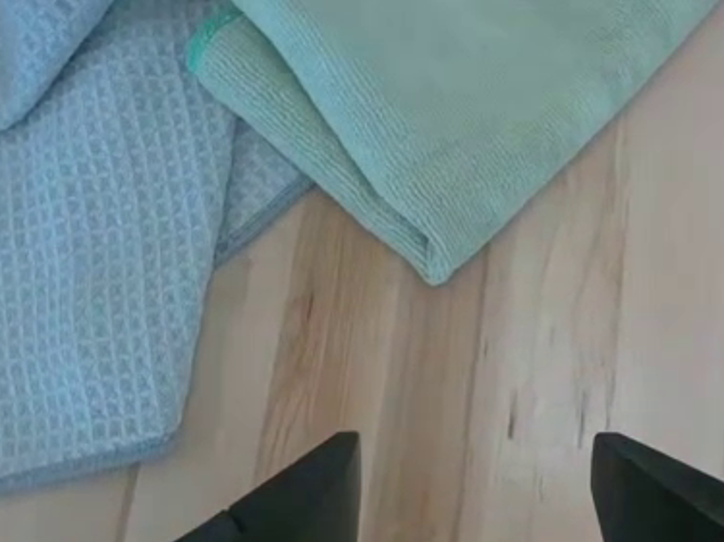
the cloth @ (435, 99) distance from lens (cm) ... 24.4
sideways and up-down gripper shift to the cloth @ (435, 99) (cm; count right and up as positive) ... [-0.4, +6.0]
